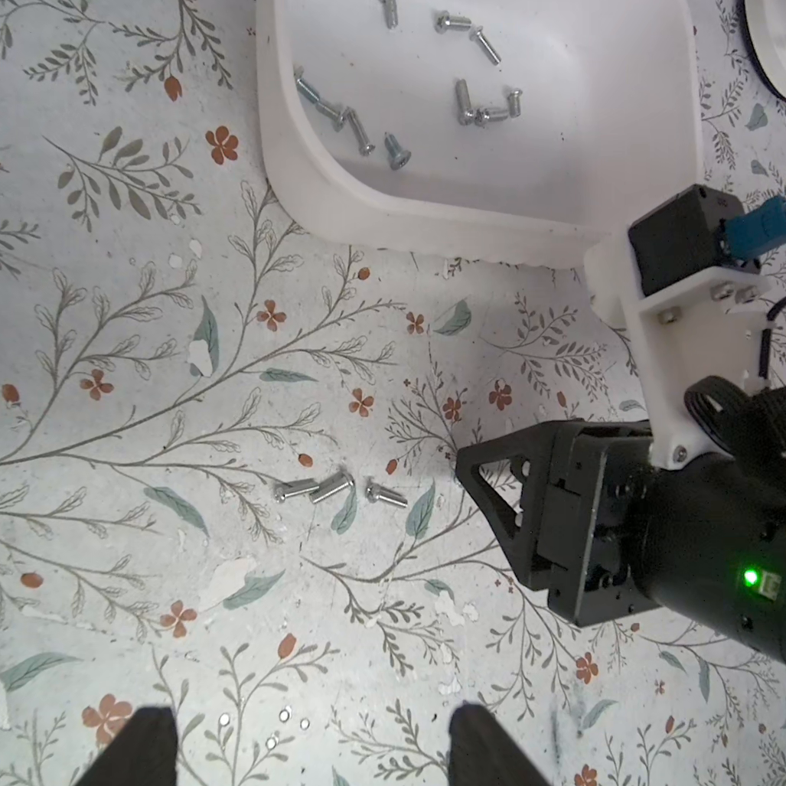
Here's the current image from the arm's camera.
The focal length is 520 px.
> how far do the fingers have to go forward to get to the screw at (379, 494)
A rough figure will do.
Looks like 162 millimeters.
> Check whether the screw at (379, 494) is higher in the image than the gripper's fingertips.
Yes.
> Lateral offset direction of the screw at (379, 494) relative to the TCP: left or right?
Right, that's it.
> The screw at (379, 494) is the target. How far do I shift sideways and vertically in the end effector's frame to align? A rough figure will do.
It's 29 millimeters right and 54 millimeters down in the gripper's frame.
